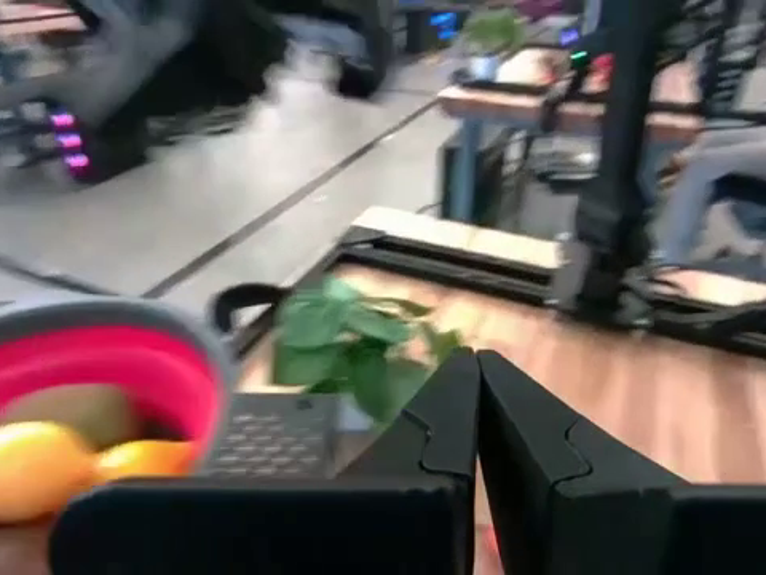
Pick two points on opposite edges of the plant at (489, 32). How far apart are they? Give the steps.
Real size ≈ 20.6 cm
Endpoints: (463, 34), (523, 30)
Apparent size = sqrt((523 - 463)^2 + (34 - 30)^2) = 60 px
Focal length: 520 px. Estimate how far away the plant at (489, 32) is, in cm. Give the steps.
Depth = focal length * real size / apparent size = 520 * 20.6 / 60 = 178.5 cm
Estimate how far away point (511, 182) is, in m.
2.654
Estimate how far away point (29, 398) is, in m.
0.276
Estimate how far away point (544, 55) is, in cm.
209.9
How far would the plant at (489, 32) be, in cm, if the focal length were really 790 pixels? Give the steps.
Depth = focal length * real size / apparent size = 790 * 20.6 / 60 = 271.2 cm
